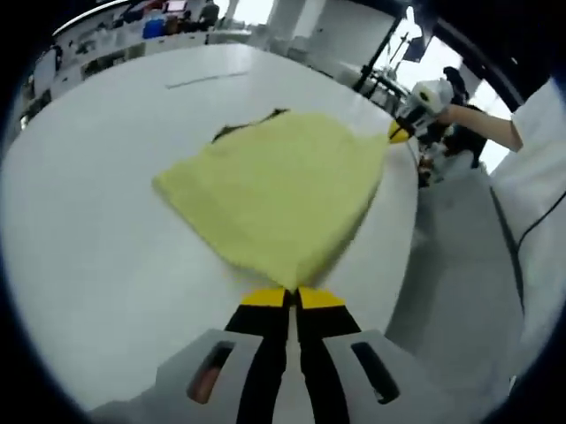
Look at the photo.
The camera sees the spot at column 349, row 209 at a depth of 0.232 m.
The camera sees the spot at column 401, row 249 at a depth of 0.229 m.
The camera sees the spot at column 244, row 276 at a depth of 0.150 m.
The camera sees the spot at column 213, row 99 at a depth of 0.305 m.
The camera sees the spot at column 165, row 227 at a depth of 0.148 m.
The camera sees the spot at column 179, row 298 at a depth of 0.119 m.
